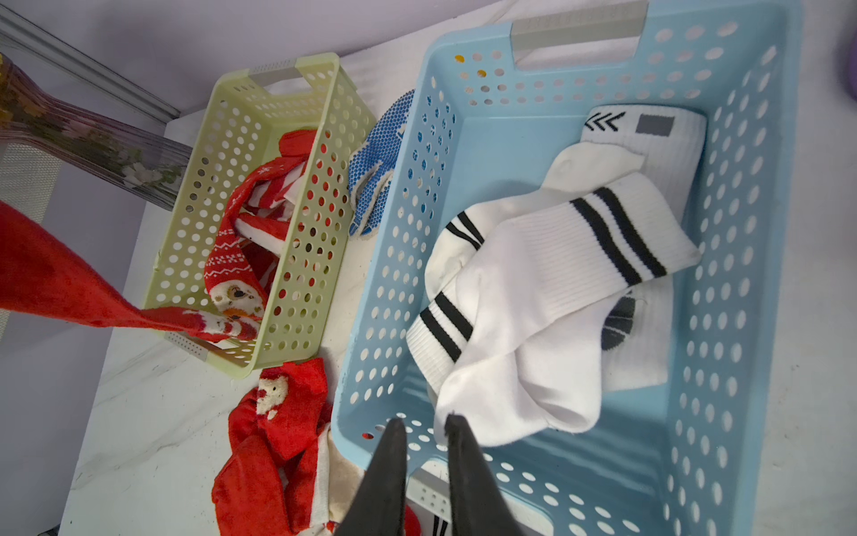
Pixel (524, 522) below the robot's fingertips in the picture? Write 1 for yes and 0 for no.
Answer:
1.
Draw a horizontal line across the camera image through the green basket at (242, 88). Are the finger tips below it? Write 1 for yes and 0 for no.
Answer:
1.
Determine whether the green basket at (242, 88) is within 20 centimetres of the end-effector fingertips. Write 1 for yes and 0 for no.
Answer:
0
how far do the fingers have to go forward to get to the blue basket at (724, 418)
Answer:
3.4 centimetres ahead.
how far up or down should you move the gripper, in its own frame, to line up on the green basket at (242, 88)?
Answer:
Move 10.1 centimetres up.
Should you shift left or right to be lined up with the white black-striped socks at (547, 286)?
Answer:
Should be right.
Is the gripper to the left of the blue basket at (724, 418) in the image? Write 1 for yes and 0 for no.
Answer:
1
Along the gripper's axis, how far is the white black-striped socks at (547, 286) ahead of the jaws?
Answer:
I'd say 10.6 centimetres.
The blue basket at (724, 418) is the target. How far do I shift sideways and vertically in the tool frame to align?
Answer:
Move 14.1 centimetres right and 3.7 centimetres down.
